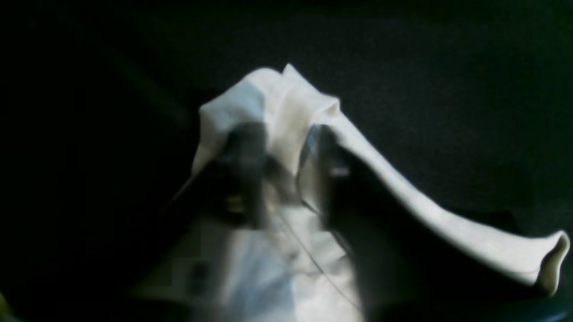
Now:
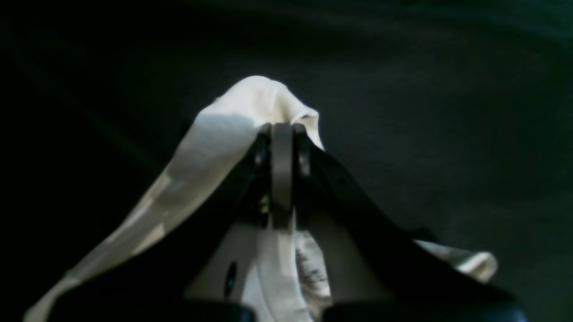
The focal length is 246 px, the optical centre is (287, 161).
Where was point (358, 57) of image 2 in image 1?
[454, 16]
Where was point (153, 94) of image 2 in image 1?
[210, 58]
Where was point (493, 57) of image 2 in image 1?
out of view
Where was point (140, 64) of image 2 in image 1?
[195, 21]
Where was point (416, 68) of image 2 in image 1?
[524, 31]
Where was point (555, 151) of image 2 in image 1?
out of view
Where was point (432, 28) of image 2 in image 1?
out of view
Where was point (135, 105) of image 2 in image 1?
[190, 70]
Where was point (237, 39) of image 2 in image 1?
out of view
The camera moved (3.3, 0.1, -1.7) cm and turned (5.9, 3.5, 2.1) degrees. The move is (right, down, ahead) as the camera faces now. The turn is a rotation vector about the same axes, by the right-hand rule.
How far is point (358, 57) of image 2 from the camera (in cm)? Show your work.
In image 1: (454, 16)
Lens distortion: small
Without the rotation = (454, 16) rotated by (-5.9, -3.5, -2.1) degrees = (421, 48)
Shift in x = 421 - 358 = 63 px
Pixels from centre = 421 - 287 = 134 px
Depth = (focal length × move right - pixels from centre × move ahead) / shift = (246 × 3.3 - 134 × (-1.7)) / 63 = (811.8 - (-227.8)) / 63 = 1039.6 / 63 = 16.5 cm
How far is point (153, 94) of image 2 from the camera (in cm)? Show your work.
In image 1: (210, 58)
Lens distortion: small
Without the rotation = (210, 58) rotated by (-5.9, -3.5, -2.1) degrees = (193, 88)
Shift in x = 193 - 153 = 40 px
Pixels from centre = 193 - 287 = -94 px
Depth = (focal length × move right - pixels from centre × move ahead) / shift = (246 × 3.3 - (-94) × (-1.7)) / 40 = (811.8 - 159.8) / 40 = 652 / 40 = 16.3 cm
